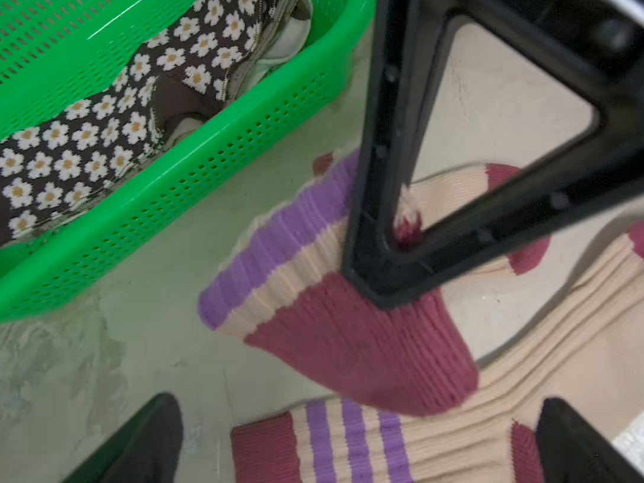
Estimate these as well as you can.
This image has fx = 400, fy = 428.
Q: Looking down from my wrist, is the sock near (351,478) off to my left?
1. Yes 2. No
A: 1. Yes
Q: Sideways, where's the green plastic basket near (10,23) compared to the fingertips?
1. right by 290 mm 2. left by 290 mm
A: 2. left by 290 mm
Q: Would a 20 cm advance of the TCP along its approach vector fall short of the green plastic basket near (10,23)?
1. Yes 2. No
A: 1. Yes
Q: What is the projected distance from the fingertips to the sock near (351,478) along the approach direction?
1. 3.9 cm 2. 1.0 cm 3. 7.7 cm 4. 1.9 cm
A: 3. 7.7 cm
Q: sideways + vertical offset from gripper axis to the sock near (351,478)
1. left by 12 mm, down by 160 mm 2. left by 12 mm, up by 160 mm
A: 1. left by 12 mm, down by 160 mm
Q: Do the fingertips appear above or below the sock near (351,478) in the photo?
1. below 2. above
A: 2. above
